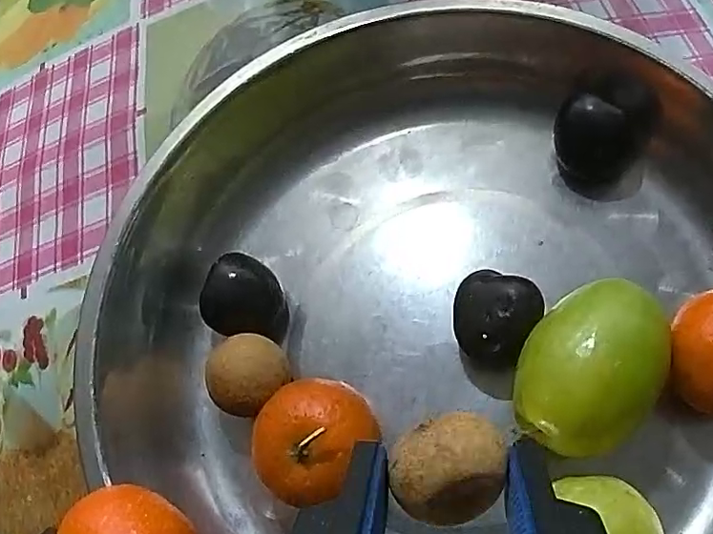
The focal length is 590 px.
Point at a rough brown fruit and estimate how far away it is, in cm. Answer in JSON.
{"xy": [448, 466], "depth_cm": 11.2}
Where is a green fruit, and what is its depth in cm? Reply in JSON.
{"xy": [593, 366], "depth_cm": 14.2}
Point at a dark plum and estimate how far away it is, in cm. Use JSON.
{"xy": [242, 295], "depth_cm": 17.2}
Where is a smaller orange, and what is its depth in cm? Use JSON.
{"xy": [316, 441], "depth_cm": 14.7}
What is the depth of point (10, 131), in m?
0.224
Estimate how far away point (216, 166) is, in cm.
18.4
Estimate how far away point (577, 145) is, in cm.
18.3
